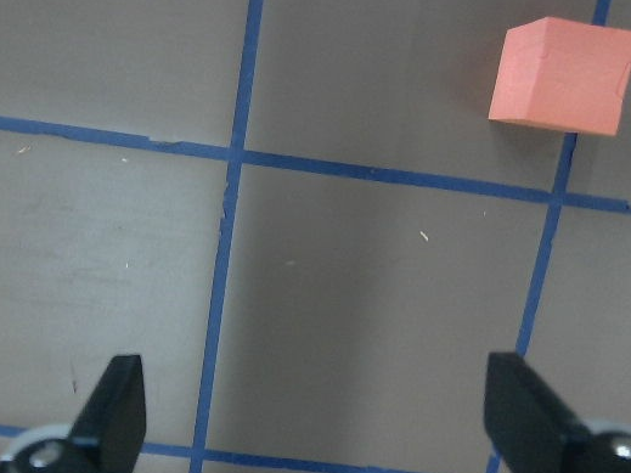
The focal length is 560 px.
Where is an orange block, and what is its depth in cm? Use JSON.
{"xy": [563, 73], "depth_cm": 36.1}
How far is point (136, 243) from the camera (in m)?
0.427
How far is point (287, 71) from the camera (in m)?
0.409
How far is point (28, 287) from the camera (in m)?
0.431
